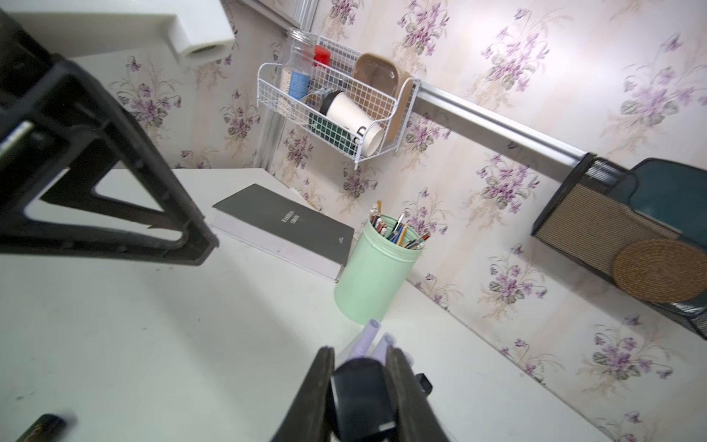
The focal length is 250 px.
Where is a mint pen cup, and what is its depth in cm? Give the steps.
Pixel: (381, 261)
Endpoints: (349, 259), (402, 284)
Span in the image = sqrt((402 - 349)^2 + (284 - 259)^2) = 59 px
Real span ≈ 9.6 cm
Depth = focal length * real span / span in the image = 250 * 9.6 / 59 = 40.7 cm
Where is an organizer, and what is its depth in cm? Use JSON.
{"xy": [384, 108], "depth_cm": 51.2}
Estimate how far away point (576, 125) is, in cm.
47.0
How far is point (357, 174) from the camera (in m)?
0.704
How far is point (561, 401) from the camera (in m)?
0.489
